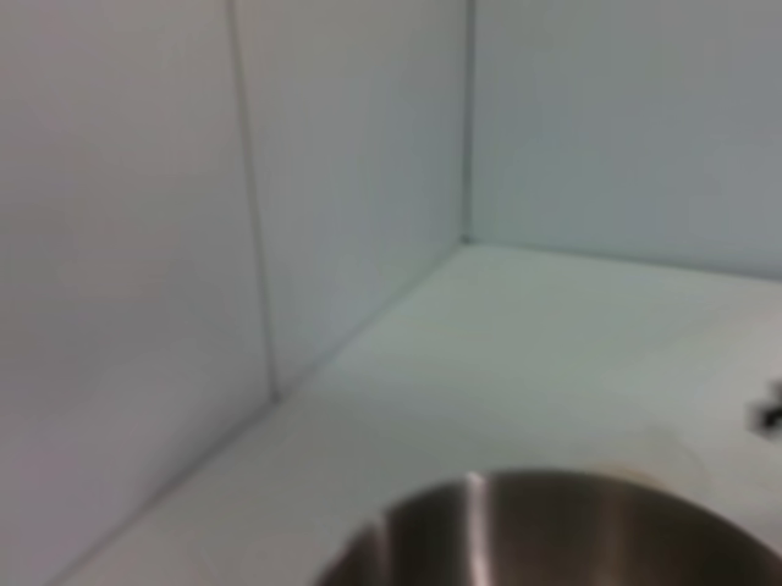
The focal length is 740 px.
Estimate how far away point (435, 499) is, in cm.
38.5
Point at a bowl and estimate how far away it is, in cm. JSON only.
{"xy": [562, 537], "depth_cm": 39.9}
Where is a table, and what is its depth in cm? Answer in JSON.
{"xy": [549, 353], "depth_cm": 66.6}
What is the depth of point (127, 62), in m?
0.435
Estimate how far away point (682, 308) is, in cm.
72.8
